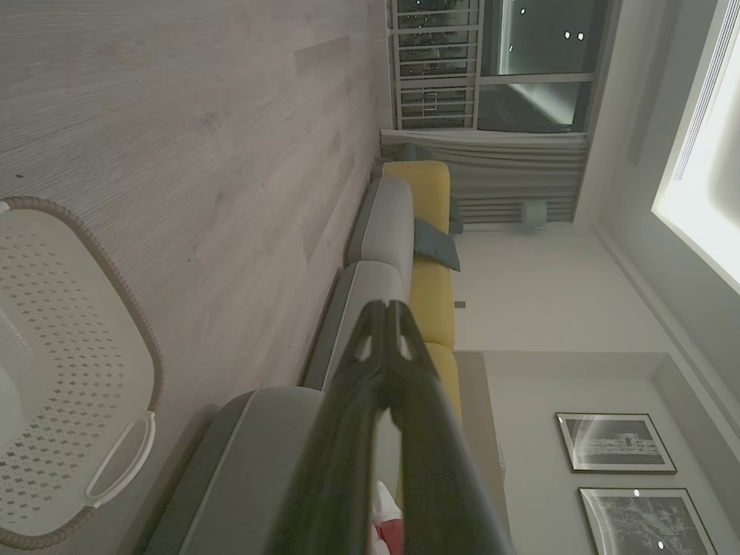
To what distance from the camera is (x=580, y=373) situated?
9.508 feet

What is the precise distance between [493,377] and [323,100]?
234.9 centimetres

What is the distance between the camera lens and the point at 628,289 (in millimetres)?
3377

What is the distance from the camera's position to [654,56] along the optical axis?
338.6 cm

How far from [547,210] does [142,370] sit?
4.61 meters

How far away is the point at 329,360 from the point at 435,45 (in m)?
3.65

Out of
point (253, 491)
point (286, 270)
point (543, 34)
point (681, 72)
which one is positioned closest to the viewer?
point (253, 491)

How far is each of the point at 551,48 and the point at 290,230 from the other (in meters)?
4.05

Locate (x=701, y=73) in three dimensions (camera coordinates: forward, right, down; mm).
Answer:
(2838, 2808, -1732)

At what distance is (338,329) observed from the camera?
1.63 meters

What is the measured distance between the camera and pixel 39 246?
396mm

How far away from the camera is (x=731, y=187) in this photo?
9.193ft

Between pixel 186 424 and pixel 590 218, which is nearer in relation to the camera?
pixel 186 424

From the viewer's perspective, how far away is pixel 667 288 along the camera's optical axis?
3.25 meters

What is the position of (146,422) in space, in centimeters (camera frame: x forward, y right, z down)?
(48.5, -28.0, 18.1)

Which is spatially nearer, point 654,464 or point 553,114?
point 654,464

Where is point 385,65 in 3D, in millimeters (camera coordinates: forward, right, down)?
(3682, 143, -2130)

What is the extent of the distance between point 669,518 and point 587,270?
220.7cm

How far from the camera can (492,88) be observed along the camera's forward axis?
409.1cm

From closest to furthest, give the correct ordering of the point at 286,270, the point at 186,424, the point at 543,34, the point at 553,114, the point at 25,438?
the point at 25,438, the point at 186,424, the point at 286,270, the point at 543,34, the point at 553,114

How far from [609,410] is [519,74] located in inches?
139.37

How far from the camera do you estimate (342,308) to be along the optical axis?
1.75 m

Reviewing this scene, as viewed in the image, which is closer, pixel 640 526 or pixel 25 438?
pixel 25 438
